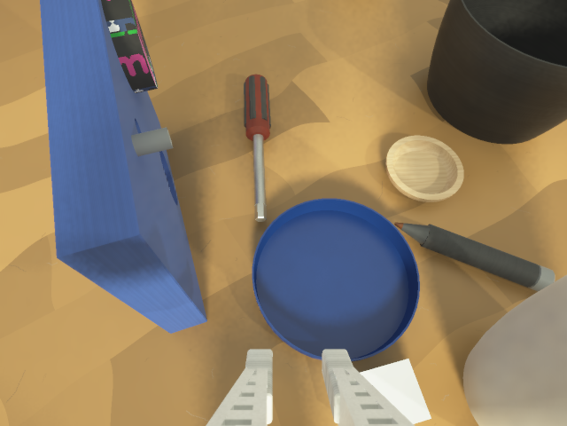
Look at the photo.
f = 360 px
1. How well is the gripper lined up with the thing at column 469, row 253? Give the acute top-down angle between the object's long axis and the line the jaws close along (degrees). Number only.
23
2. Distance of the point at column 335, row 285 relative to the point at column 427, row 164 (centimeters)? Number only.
11.4
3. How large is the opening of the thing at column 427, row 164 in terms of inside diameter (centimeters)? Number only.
4.5
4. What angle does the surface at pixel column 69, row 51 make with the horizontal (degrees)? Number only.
0
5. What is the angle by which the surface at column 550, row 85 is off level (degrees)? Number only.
88
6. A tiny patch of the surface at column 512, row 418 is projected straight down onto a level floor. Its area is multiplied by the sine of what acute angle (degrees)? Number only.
8
